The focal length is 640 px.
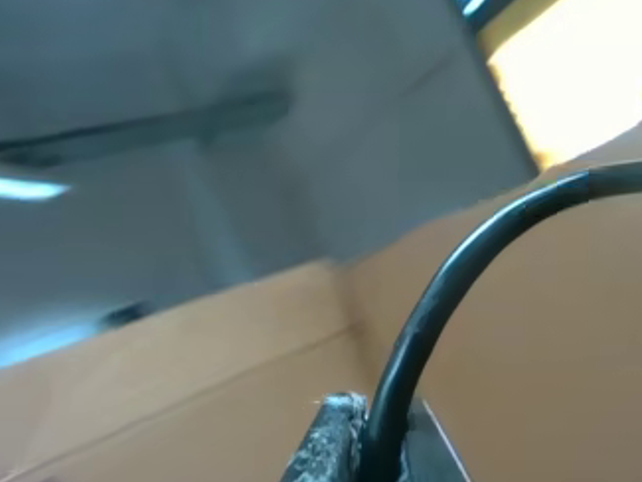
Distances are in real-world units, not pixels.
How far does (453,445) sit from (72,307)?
3.02m

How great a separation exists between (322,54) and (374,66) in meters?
0.48

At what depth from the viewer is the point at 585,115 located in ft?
8.50

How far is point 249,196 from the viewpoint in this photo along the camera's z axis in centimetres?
442.3

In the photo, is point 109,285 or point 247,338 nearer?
point 247,338

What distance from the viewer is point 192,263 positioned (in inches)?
158.68

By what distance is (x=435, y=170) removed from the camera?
327.1 cm

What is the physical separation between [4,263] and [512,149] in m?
2.68

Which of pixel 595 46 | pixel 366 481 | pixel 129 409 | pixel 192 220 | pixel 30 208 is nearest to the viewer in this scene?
pixel 366 481

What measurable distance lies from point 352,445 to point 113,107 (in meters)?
4.33

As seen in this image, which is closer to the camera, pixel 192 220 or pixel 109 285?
pixel 109 285

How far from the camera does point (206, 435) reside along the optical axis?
3.528ft

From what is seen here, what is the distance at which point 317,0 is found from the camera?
365.7 cm

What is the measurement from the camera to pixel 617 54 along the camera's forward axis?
241.3cm

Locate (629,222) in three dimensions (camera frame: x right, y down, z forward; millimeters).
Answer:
(336, -20, 665)

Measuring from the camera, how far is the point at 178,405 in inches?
42.27

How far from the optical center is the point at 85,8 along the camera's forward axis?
3249mm

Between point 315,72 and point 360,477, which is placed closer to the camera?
point 360,477

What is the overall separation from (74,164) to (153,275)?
2.713 feet

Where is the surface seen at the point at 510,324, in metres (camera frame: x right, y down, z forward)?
(0.257, 0.113, 0.851)

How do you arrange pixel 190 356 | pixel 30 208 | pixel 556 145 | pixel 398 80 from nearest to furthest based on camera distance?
pixel 190 356, pixel 556 145, pixel 398 80, pixel 30 208

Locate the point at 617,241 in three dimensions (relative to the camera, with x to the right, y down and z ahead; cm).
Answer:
(33.0, 0.2, 68.3)

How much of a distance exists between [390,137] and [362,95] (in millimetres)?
317
